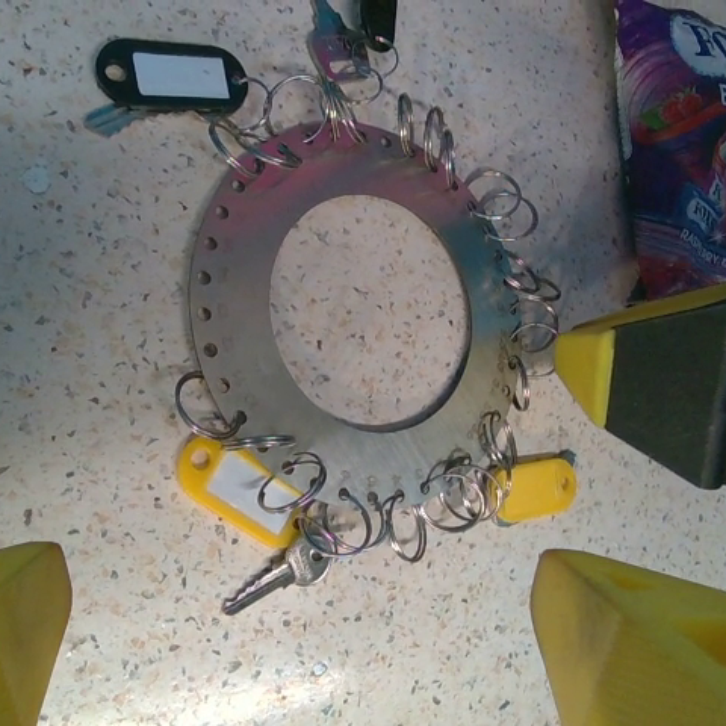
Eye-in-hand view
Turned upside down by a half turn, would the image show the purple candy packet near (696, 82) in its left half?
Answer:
Yes.
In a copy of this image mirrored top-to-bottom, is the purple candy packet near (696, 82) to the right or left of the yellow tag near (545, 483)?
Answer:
Right.
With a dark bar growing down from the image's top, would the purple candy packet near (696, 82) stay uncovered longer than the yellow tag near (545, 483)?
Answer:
No.
